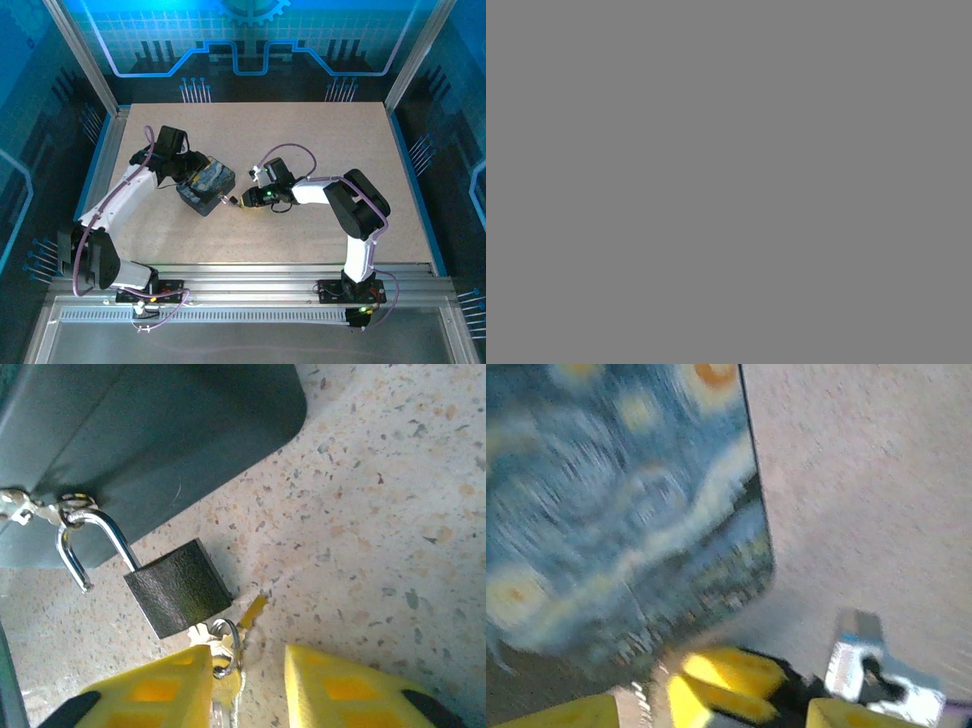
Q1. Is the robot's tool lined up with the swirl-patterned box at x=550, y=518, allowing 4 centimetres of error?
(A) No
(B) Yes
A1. A

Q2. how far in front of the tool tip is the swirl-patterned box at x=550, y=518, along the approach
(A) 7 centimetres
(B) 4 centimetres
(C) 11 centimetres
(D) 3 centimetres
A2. A

